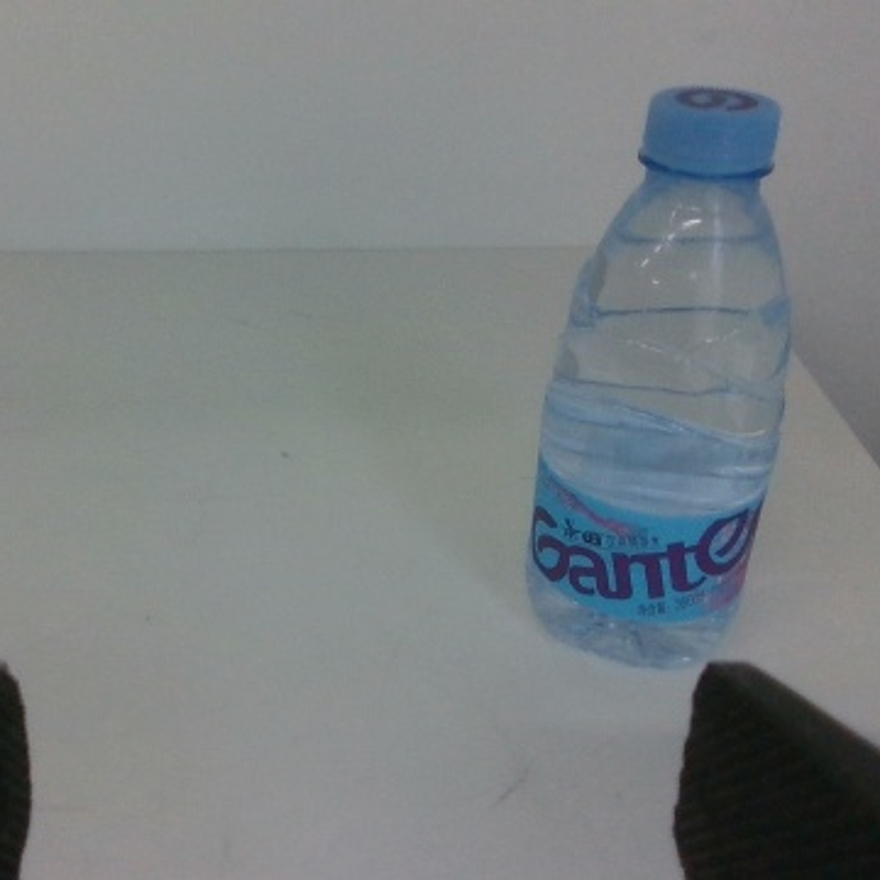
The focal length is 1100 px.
The blue cap less wide than 6cm? Return a boolean.
Answer:
True
